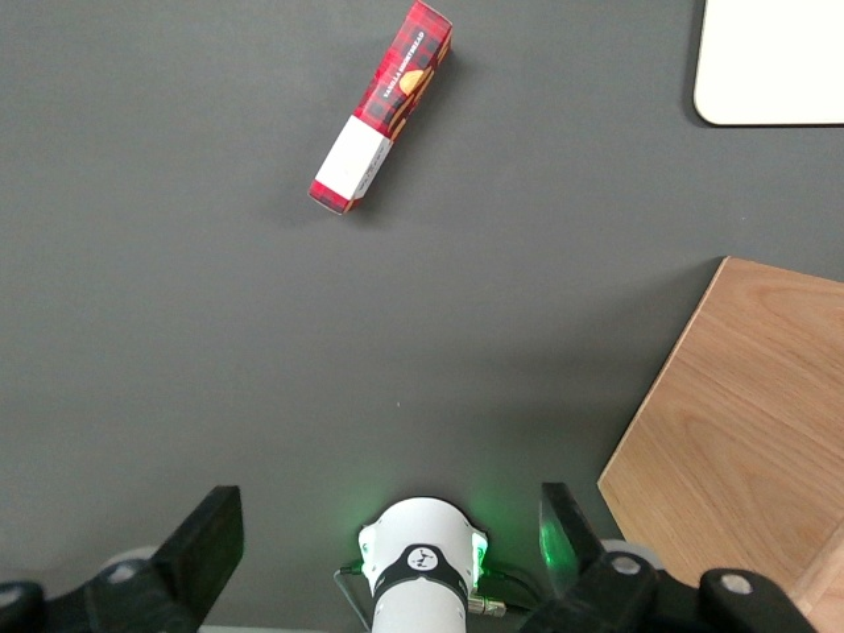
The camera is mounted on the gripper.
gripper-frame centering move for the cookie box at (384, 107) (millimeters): left by 26; up by 203
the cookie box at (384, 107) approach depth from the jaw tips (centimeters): 37
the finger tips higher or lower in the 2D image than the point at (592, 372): lower
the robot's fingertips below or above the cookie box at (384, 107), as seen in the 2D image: below
